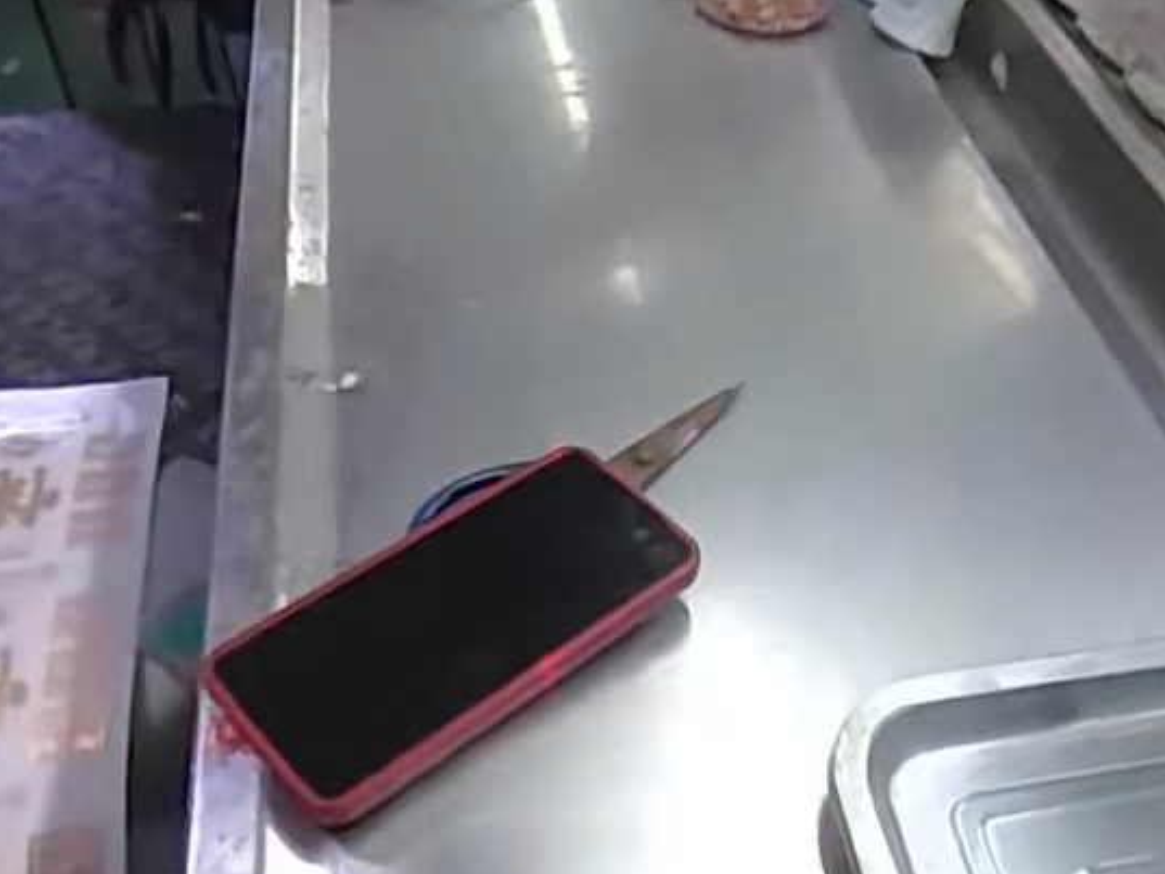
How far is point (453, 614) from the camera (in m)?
0.472
